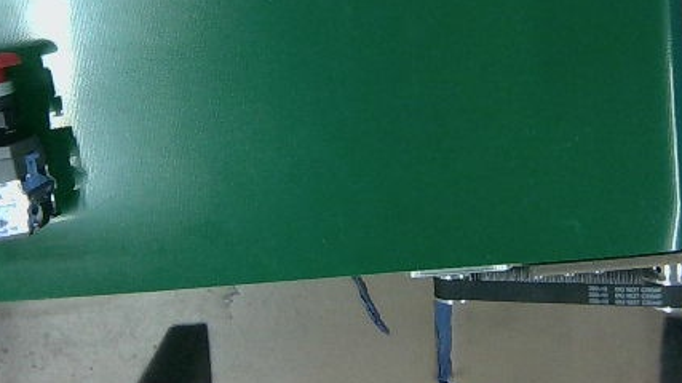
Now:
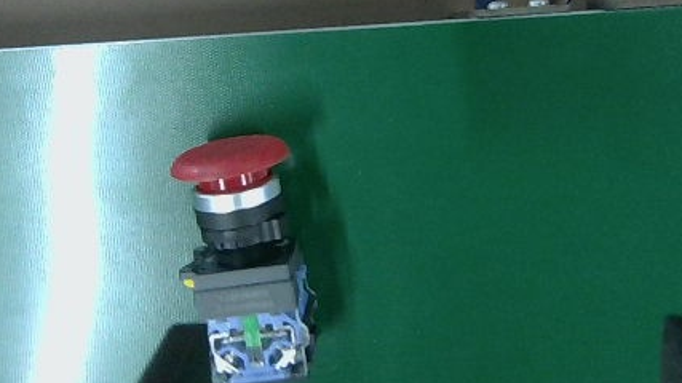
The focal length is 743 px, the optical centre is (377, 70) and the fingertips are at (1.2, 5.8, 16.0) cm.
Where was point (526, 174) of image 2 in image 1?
[441, 65]
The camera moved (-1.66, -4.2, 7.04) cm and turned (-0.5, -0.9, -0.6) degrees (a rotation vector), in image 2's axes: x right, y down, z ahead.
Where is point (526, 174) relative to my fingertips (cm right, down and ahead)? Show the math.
Same point in image 1: (441, 65)
Lens distortion: small
With the camera's turn undone = (441, 65) rotated by (0.5, 0.9, 0.6) degrees = (453, 59)
Disparity in y = 59 − 174 = -115 px
Pixels from centre = 59 − 70 = -11 px
Depth = (focal length × move down − pixels from centre × move ahead) / disparity = (743 × (-4.2) − (-11) × 7.04) / (-115) = (-3120.6 − (-77.44)) / (-115) = -3043.16 / (-115) = 26.5 cm
Right of the camera = (x − centre x) × depth / focal length = (526 − 377) × 26.5 / 743 = 5.3 cm
Down from the camera = (y − centre y) × depth / focal length = (174 − 70) × 26.5 / 743 = 3.7 cm
Offset = (right, down, depth) − fingertips = (5.3, 3.7, 26.5) − (1.2, 5.8, 16.0) = (4.1, -2.1, 10.5) cm
Between the fingers? no
